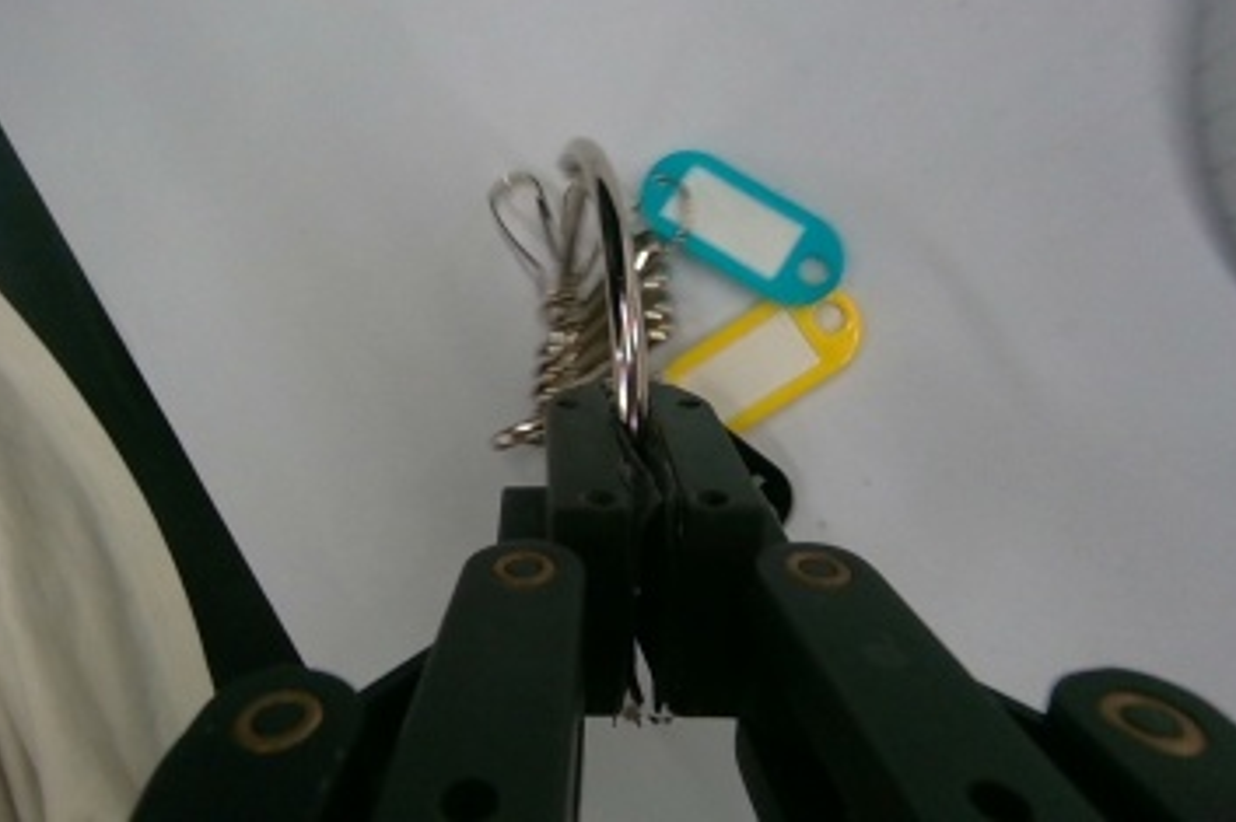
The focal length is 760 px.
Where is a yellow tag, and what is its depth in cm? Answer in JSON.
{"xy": [768, 358], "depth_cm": 17.3}
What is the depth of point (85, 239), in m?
0.226
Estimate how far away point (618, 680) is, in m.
0.082
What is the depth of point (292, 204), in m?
0.205
